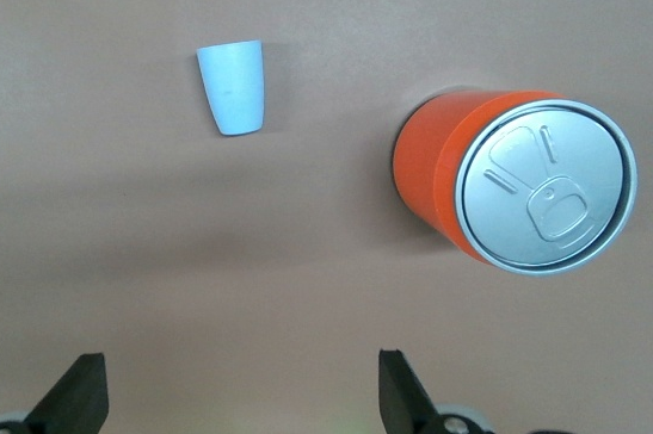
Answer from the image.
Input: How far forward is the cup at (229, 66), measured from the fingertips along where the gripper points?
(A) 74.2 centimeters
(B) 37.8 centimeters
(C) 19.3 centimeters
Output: (B)
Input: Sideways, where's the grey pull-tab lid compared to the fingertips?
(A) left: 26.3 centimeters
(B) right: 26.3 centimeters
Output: (B)
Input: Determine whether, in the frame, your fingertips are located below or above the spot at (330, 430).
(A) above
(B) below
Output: (A)
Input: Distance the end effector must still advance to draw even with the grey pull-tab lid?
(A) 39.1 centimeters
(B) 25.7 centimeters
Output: (B)
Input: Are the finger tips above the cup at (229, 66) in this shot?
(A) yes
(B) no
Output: (B)
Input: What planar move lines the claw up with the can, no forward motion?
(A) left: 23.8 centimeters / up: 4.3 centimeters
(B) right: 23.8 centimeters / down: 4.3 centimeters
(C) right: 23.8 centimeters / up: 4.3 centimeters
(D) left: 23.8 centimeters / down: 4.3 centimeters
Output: (C)
